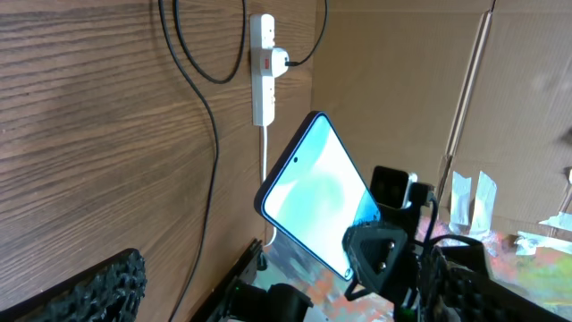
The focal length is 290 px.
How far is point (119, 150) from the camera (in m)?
0.31
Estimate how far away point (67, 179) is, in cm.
26.5
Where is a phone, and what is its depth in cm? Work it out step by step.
Location: (315, 200)
Endpoints: (295, 241), (354, 165)
Size in pixels = √((354 − 295)² + (241 − 165)²) = 96 px
Actual size ≈ 7.2 cm
Depth = focal length × actual size / size in pixels = 290 × 7.2 / 96 = 21.8 cm
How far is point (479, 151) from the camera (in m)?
0.83
